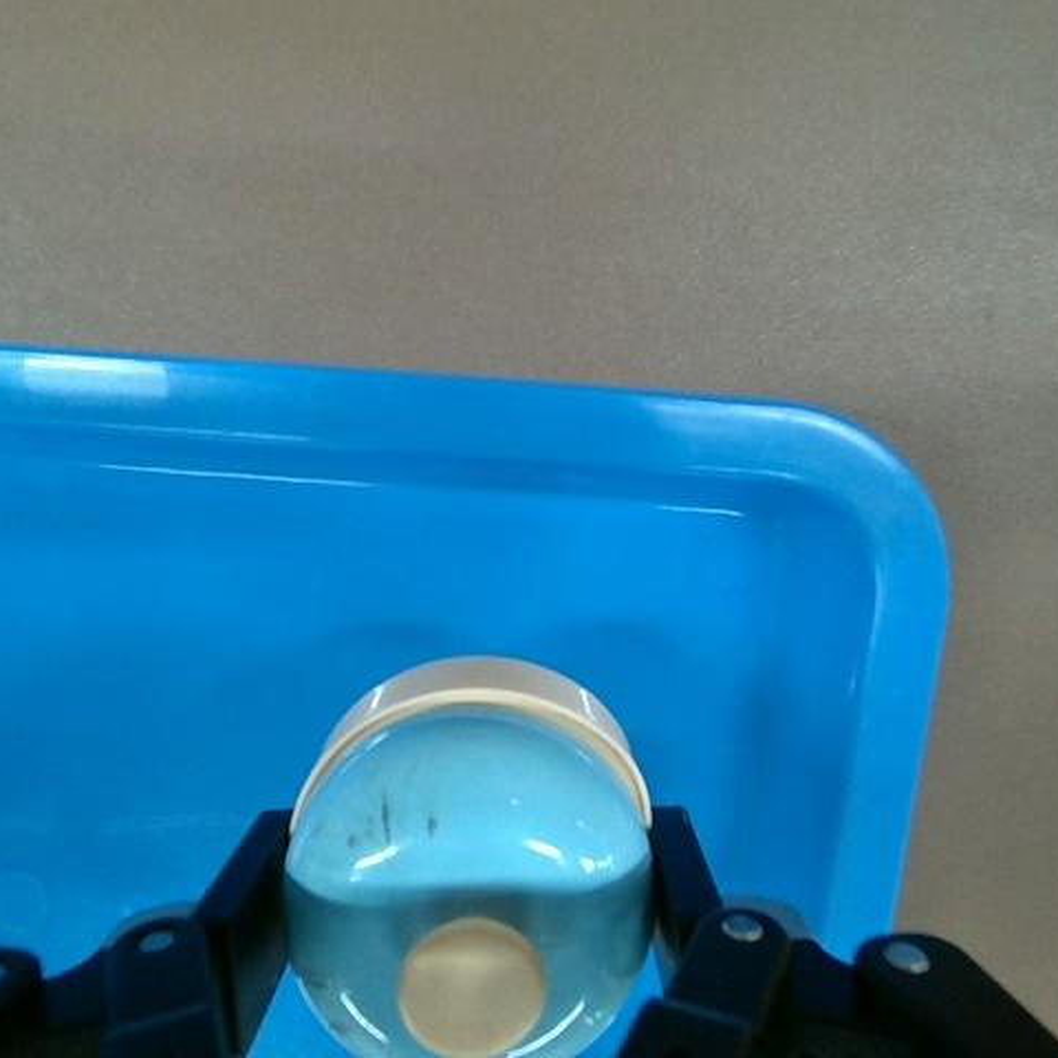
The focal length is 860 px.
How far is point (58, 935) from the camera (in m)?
0.208
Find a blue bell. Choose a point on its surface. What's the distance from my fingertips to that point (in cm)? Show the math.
Where the fingertips would meet: pixel (471, 842), depth ≈ 16.4 cm
Blue bell: pixel (468, 862), depth ≈ 11.6 cm
Forward = object depth - fingertip depth = 11.6 - 16.4 = -4.8 cm
Right of the fingertips ≈ 0.3 cm
Down from the fingertips ≈ -1.5 cm
Straight-line distance = sqrt(forward^2 + right^2 + down^2) = sqrt((-4.8)^2 + 0.3^2 + (-1.5)^2) = 5.0 cm
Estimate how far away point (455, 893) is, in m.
0.115
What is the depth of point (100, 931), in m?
0.207
